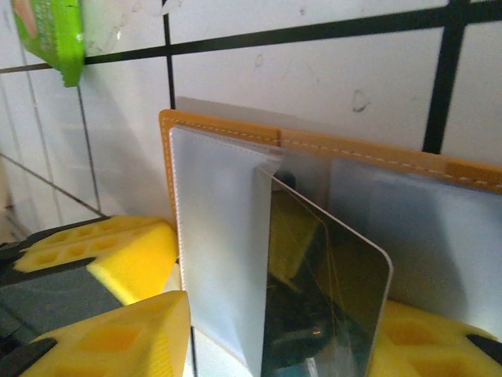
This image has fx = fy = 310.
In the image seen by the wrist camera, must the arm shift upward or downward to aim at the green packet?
Nudge it up.
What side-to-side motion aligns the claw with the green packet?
10.6 cm left to line up with the green packet.
